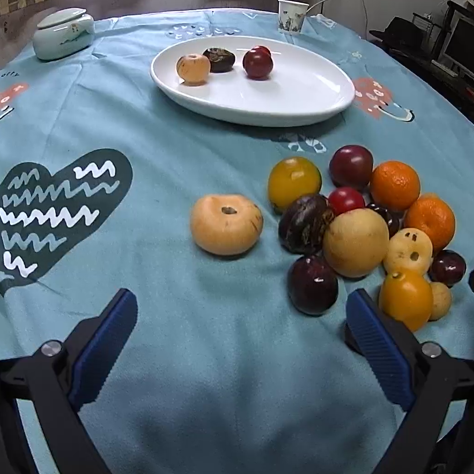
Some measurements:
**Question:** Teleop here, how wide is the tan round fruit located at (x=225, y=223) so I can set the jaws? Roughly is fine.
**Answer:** About 4 centimeters across.

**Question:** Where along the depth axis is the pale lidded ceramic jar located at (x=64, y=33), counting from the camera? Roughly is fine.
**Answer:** It's roughly 37 centimeters from the lens.

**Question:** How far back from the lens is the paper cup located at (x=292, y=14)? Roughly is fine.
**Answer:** 52 centimeters from the camera.

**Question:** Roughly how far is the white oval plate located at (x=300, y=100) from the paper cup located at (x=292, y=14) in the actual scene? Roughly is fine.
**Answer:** Somewhere around 37 centimeters.

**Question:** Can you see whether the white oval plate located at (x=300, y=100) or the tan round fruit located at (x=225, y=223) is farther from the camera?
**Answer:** Looks like the white oval plate.

